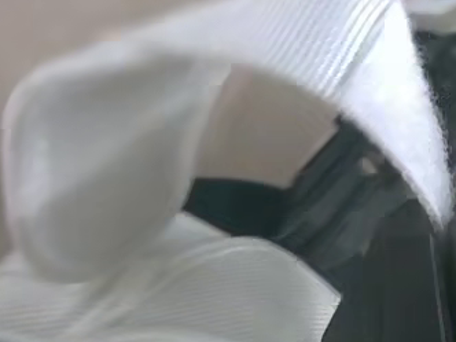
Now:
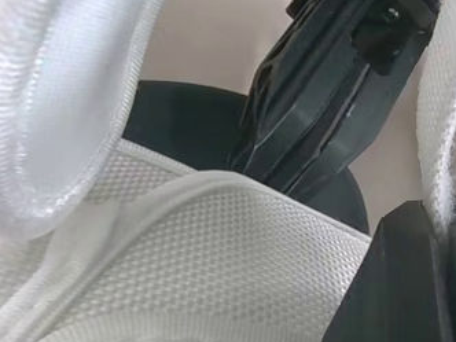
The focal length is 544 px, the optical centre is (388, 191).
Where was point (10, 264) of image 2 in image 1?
[78, 308]
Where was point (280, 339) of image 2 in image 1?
out of view
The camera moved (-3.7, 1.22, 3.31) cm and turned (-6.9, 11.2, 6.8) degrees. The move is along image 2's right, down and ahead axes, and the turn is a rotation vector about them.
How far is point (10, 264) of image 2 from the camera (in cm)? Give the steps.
In image 1: (78, 308)
Lens distortion: too large to triangulate
Depth by eye ≈ 7.8 cm
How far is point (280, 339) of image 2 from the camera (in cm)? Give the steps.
In image 1: out of view, so can't triangulate
Depth by eye ≈ 9.1 cm
